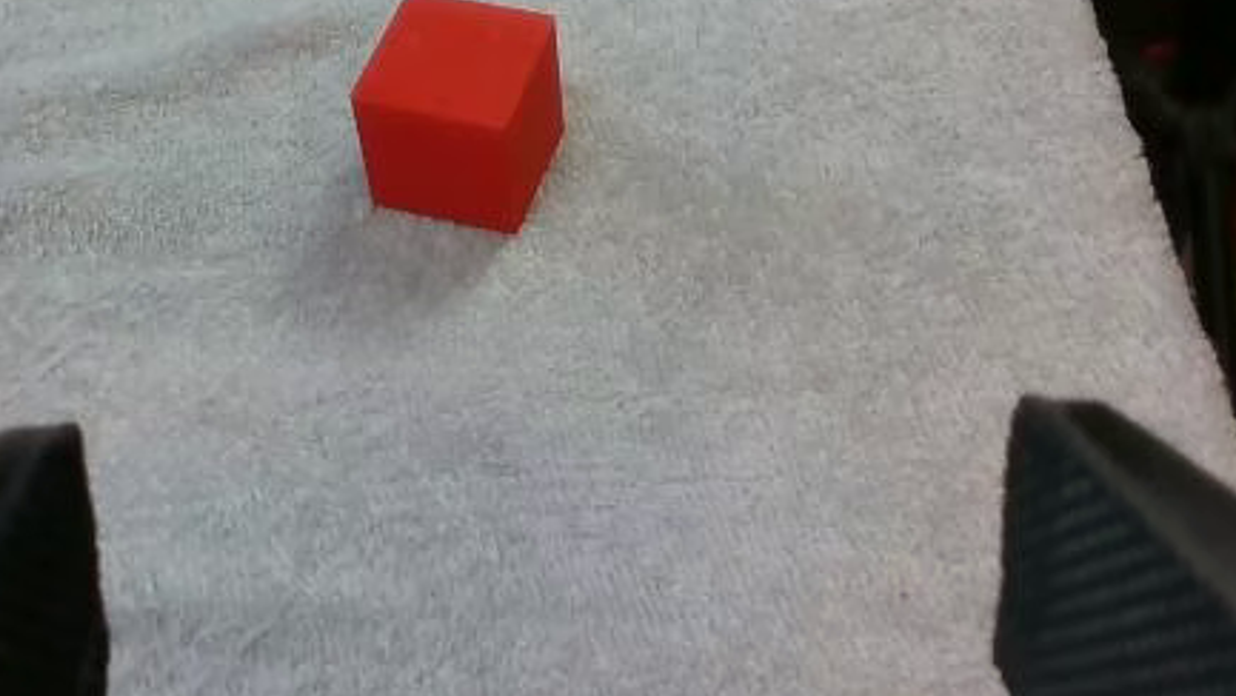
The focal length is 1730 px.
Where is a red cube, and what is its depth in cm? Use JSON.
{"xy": [461, 109], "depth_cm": 40.3}
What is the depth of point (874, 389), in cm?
38.5
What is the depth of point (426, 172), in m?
0.418
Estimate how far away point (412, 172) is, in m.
0.420
